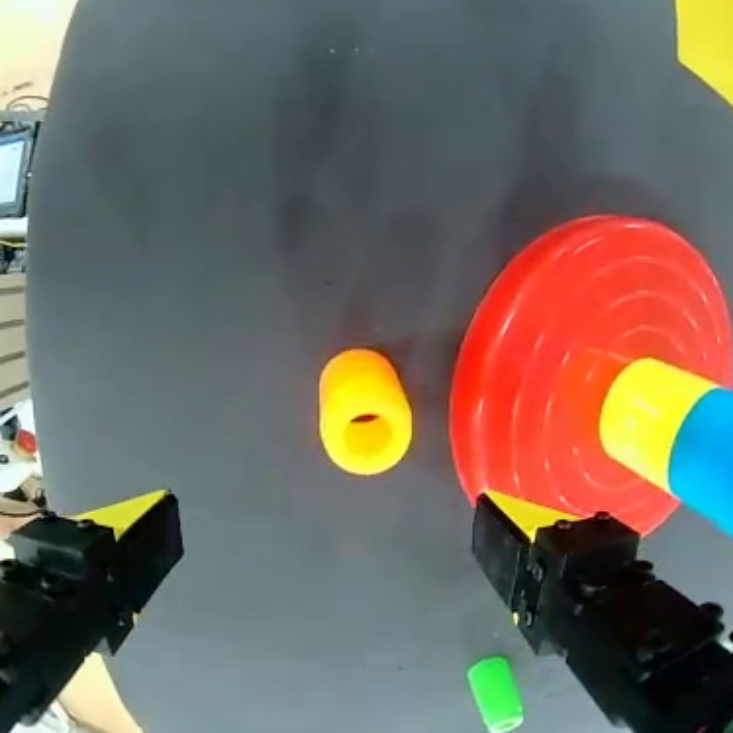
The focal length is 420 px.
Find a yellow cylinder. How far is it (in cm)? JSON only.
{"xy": [363, 406], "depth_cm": 11.5}
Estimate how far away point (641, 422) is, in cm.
12.4
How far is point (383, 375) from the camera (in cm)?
13.9
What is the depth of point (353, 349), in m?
0.167
